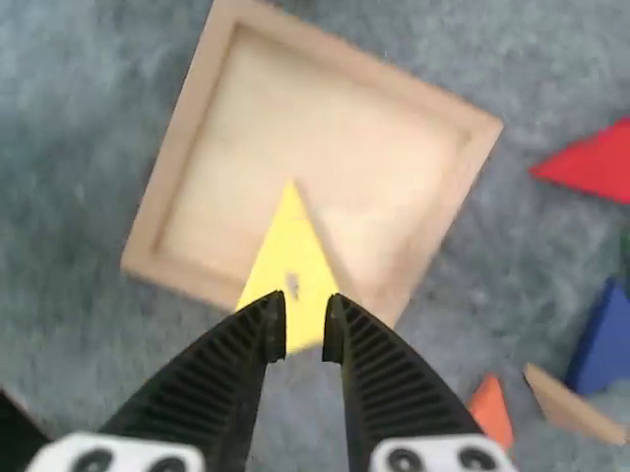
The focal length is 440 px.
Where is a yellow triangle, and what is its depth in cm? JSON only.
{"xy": [291, 265], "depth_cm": 19.4}
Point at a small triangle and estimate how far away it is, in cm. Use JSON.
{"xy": [563, 407], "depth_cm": 21.1}
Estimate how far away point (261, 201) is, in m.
0.188
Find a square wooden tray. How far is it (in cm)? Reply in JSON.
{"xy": [384, 151], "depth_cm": 18.6}
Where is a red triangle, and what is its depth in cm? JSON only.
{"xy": [594, 166], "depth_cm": 18.6}
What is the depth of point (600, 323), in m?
0.208
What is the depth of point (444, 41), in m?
0.179
